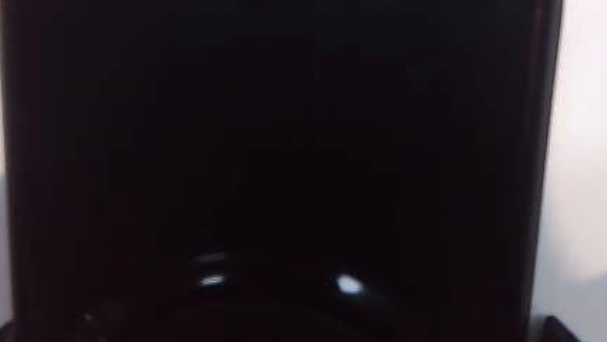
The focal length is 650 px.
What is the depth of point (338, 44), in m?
0.079
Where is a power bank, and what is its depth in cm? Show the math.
Position in the image: (274, 167)
Edge pixels: (6, 167), (541, 191)
Apparent size = √((541 - 6)² + (191 - 167)²) = 536 px
Physical size ≈ 6.9 cm
Depth = focal length · physical size / apparent size = 650 · 6.9 / 536 = 8.4 cm
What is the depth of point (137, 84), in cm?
8.0
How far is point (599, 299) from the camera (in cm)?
10.0
